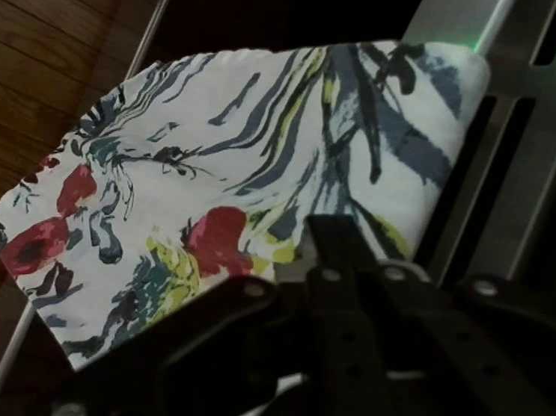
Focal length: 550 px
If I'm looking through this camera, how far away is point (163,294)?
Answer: 10.4 inches.
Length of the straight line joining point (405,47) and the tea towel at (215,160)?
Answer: 4.5 inches.
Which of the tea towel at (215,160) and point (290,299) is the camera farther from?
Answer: The tea towel at (215,160).
